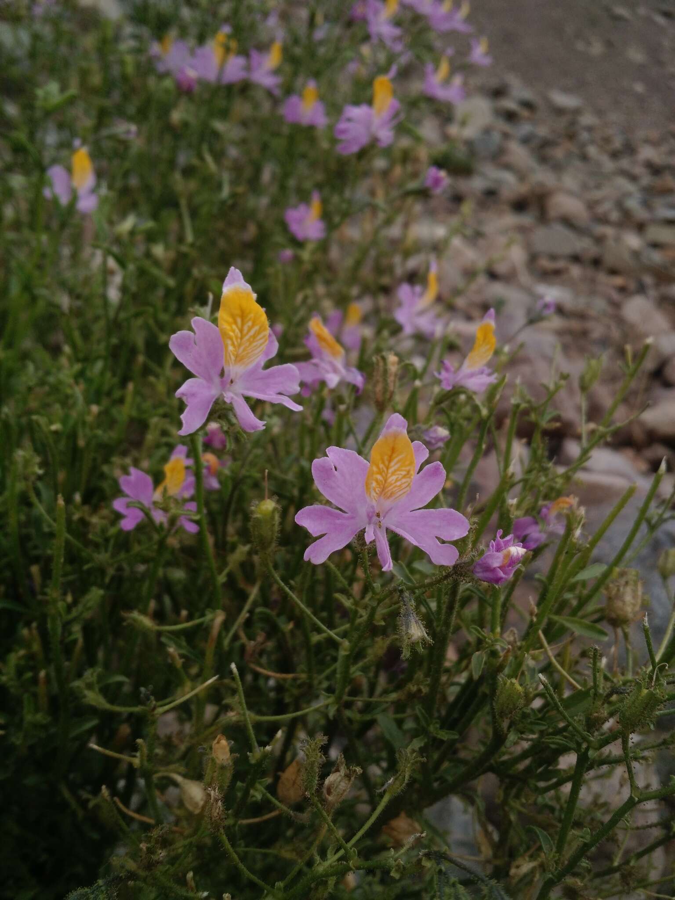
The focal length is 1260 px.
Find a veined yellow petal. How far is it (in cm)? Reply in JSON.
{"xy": [242, 327], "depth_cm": 21.4}
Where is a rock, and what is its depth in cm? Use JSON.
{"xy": [556, 241], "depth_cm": 62.8}
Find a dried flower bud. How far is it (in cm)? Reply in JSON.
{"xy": [410, 627], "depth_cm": 20.1}
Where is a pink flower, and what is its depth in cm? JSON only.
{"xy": [382, 499], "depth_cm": 20.9}
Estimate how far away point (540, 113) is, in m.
0.720
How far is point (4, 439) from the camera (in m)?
0.289
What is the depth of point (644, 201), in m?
0.650
